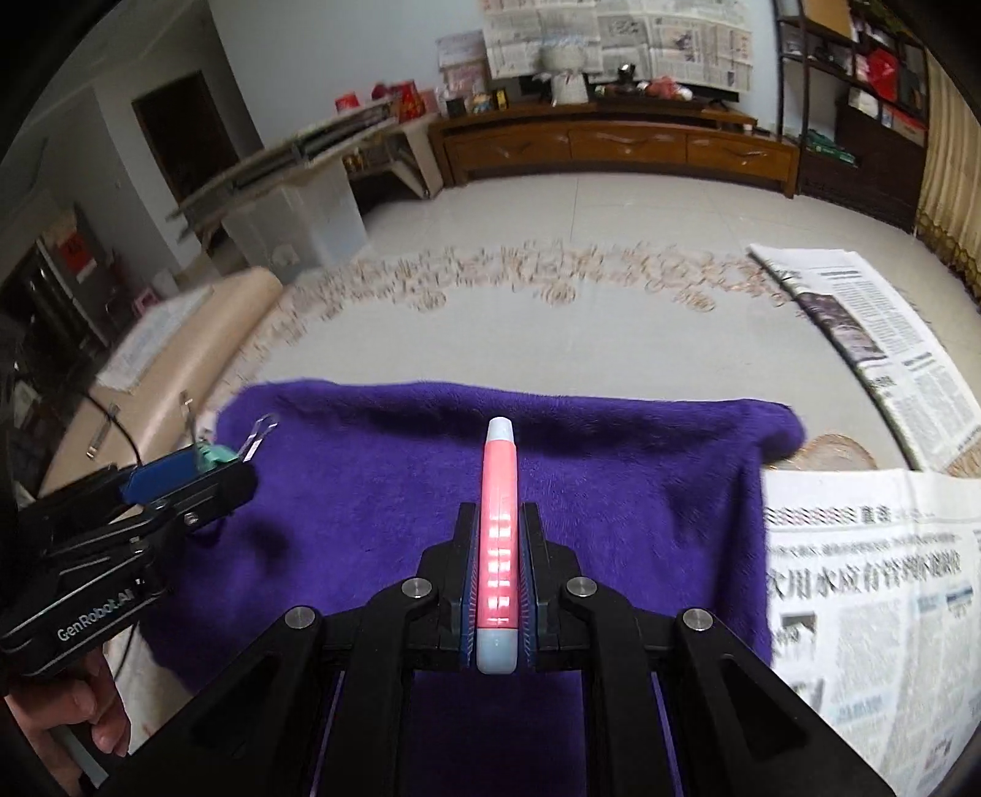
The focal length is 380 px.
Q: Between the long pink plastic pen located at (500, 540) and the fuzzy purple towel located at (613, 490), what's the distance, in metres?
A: Measured point to point, the long pink plastic pen and the fuzzy purple towel are 0.092 m apart.
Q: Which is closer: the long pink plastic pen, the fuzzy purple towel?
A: Comparing the long pink plastic pen with the fuzzy purple towel, the nearer to the camera is the long pink plastic pen.
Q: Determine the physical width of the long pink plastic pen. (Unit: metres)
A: The real-world width of the long pink plastic pen is close to 0.011 m.
